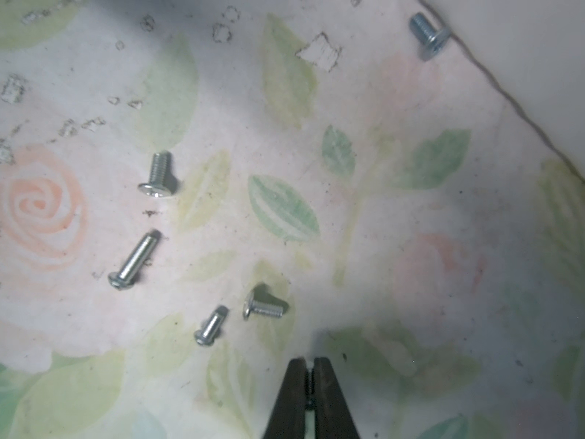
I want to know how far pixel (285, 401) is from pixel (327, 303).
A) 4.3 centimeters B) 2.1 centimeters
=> A)
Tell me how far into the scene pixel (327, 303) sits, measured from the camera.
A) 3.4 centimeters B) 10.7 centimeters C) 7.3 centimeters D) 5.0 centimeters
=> B)
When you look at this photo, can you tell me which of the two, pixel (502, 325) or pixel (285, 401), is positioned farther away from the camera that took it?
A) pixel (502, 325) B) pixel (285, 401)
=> A)
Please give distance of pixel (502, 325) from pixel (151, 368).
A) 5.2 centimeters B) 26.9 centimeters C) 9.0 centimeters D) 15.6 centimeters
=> D)
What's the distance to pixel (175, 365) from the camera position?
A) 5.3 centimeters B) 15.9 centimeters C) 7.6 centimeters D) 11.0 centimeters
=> D)
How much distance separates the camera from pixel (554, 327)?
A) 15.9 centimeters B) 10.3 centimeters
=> B)
